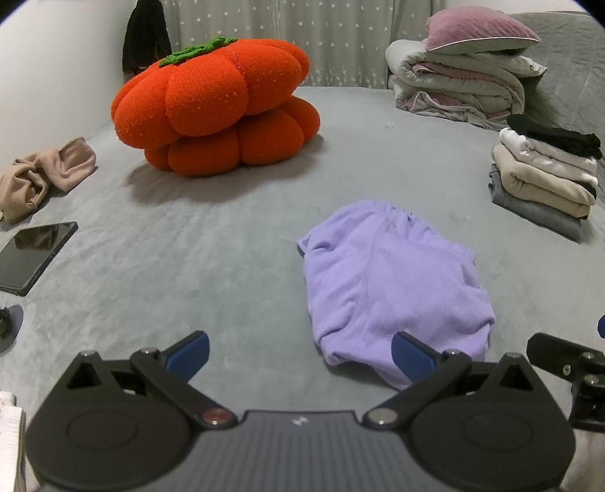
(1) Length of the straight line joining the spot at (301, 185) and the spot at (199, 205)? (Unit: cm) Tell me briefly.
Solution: 15.7 centimetres
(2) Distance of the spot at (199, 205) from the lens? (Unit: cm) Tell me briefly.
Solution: 39.1 centimetres.
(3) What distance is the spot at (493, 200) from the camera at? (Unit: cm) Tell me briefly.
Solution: It's 38.3 centimetres away.
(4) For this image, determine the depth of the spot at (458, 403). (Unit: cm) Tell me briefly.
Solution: About 6.0 centimetres.
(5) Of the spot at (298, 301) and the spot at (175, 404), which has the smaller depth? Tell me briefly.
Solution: Closer: the spot at (175, 404)
